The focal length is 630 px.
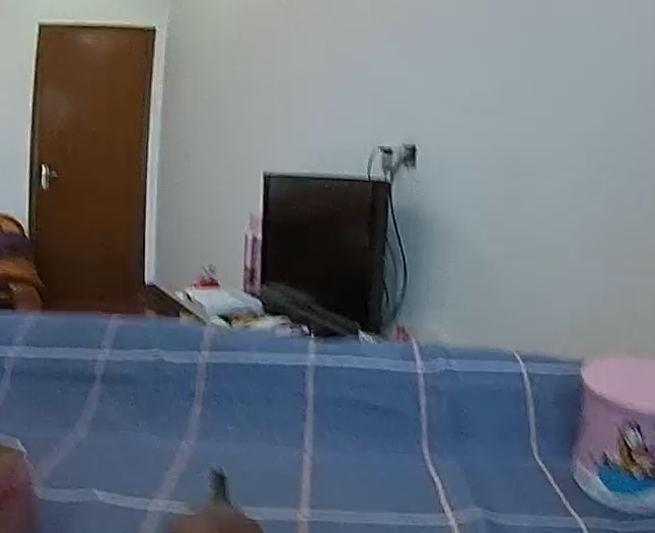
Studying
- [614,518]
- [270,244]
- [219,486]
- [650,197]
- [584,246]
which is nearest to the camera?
[219,486]

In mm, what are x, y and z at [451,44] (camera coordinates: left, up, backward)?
(-345, 635, -1662)

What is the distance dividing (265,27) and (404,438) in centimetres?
267.9

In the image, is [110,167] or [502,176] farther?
[110,167]

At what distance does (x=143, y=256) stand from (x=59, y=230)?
0.675 meters

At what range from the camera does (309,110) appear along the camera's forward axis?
2.390 metres

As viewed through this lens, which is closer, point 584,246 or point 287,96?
point 584,246

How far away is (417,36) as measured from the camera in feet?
5.902

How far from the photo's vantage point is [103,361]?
1.625 ft

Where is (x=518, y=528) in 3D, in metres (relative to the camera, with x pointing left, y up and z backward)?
(-0.117, -0.154, -0.339)

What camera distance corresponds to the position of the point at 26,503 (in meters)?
0.296

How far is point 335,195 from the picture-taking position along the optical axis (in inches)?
75.04

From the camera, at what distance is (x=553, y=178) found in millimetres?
1360

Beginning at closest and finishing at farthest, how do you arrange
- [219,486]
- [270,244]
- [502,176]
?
[219,486] < [502,176] < [270,244]

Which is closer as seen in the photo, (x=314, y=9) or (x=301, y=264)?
(x=301, y=264)

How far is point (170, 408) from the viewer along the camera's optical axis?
469mm

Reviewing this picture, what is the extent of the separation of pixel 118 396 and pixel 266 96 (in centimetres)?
244.8

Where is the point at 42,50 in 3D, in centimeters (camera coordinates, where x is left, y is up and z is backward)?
(199.3, 161.6, -394.4)

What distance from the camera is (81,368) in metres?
0.492

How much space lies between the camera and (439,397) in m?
0.480

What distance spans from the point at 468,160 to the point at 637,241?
1.871ft

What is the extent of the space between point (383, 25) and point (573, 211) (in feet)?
3.247

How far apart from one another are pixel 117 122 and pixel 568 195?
372.9 centimetres
